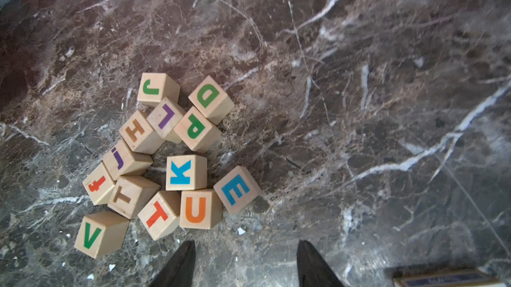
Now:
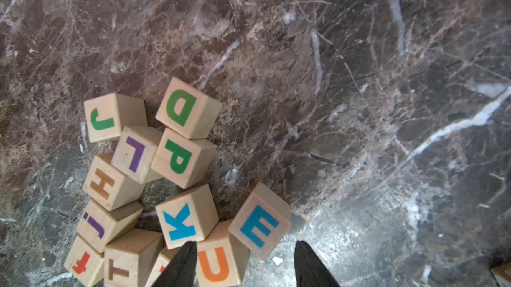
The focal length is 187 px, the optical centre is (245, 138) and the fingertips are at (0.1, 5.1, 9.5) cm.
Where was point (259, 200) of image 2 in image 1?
[241, 171]
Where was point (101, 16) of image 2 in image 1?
[171, 24]
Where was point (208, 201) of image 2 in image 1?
[204, 168]
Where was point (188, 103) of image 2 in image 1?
[213, 94]
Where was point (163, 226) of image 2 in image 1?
[168, 172]
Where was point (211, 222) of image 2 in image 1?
[201, 183]
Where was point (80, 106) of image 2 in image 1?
[133, 77]
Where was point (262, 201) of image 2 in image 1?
[243, 173]
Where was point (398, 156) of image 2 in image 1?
[345, 176]
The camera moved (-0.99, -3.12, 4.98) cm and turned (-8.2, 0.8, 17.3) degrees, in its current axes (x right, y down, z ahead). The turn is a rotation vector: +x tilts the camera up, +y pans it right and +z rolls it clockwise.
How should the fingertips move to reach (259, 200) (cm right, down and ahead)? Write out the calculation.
Same point in image 1: (241, 171)
Lens distortion: small
With the camera's turn undone = (241, 171) rotated by (8.2, -0.8, -17.3) degrees = (244, 144)
Parallax in y = 144 - 200 = -56 px
Pixels from centre = 144 - 138 = 6 px
Depth = (focal length × move down - pixels from centre × move ahead) / parallax = (187 × (-3.12) - 6 × 4.98) / (-56) = (-583.44 - 29.88) / (-56) = -613.32 / (-56) = 11.0 cm
Right of the camera ≈ 0.8 cm
Down from the camera ≈ 3.4 cm
From the fingertips = (right, down, depth) - fingertips = (0.8, 3.4, 11.0) - (0.1, 5.1, 9.5) = (0.7, -1.7, 1.5) cm
Between the fingers? no
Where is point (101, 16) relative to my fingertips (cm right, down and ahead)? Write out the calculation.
Same point in image 1: (171, 24)
Lens distortion: small, but non-square pixels can throw off triangulation
Estimated depth ≈ 17.1 cm
Right of the camera ≈ -13.2 cm
Down from the camera ≈ -10.5 cm
From the fingertips = (right, down, depth) - fingertips = (-13.2, -10.5, 17.1) - (0.1, 5.1, 9.5) = (-13.3, -15.6, 7.6) cm
Between the fingers? no
